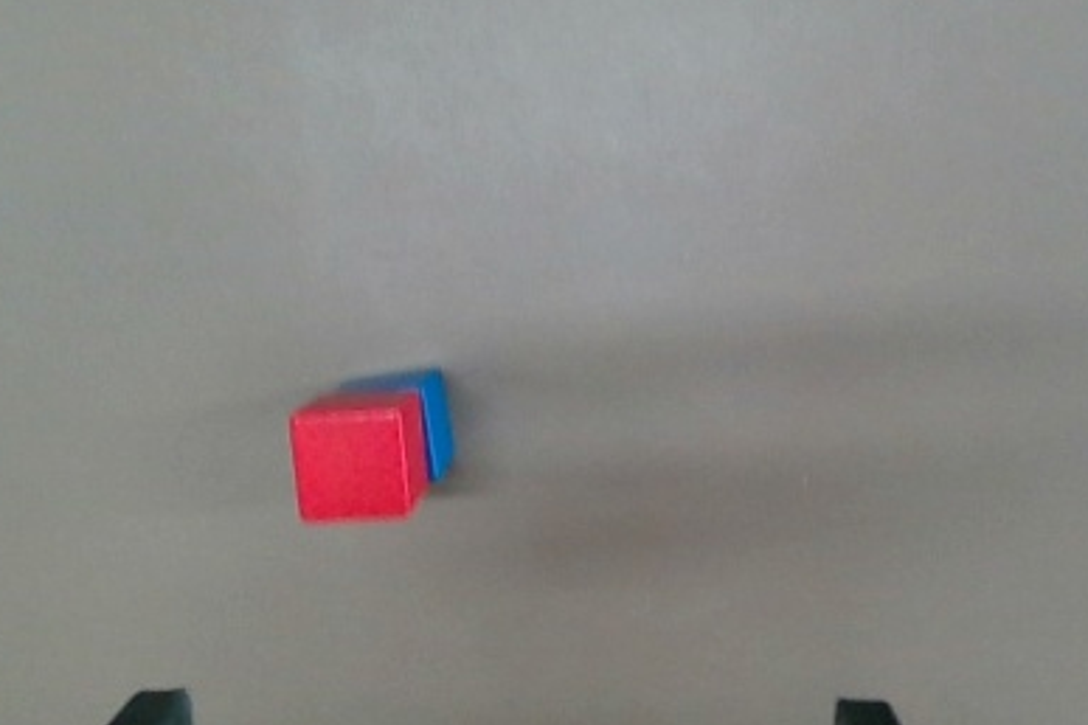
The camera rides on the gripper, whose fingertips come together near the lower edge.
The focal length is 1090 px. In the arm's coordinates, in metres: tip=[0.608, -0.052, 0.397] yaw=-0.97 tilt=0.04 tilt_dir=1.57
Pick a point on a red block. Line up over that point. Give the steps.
Red block: pixel (352, 439)
Where the gripper would land: (589, 367)
Offset right in the picture ≈ -0.100 m
Offset up in the picture ≈ -0.018 m
Picture right, in the arm's axes = (cos(yaw), sin(yaw)) = (cos(-0.97), sin(-0.97)) = (0.565, -0.825)
Picture up, in the arm's axes = (-sin(yaw), cos(yaw)) = (0.825, 0.565)
Move = offset right · picture right + offset up · picture up = -0.100 · (0.565, -0.825) + (-0.018) · (0.825, 0.565) = (-0.071, 0.072) m
Target = tip + move = (0.608, -0.052) + (-0.071, 0.072) = (0.537, 0.020) m
Distance to move = √((-0.071)² + 0.072²) = 0.101 m
Lined up to begin with (within 0.02 m)? 0.101 ≥ 0.02, so no
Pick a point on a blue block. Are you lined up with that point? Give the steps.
Blue block: pixel (428, 383)
Where the gripper would land: (589, 367)
Offset right in the picture ≈ -0.079 m
Offset up in the picture ≈ -0.004 m
Picture right, in the arm's axes = (cos(yaw), sin(yaw)) = (cos(-0.97), sin(-0.97)) = (0.565, -0.825)
Picture up, in the arm's axes = (-sin(yaw), cos(yaw)) = (0.825, 0.565)
Move = offset right · picture right + offset up · picture up = -0.079 · (0.565, -0.825) + (-0.004) · (0.825, 0.565) = (-0.048, 0.063) m
Target = tip + move = (0.608, -0.052) + (-0.048, 0.063) = (0.560, 0.011) m
Distance to move = √((-0.048)² + 0.063²) = 0.079 m
Lined up (within 0.02 m)? 0.079 ≥ 0.02, so no
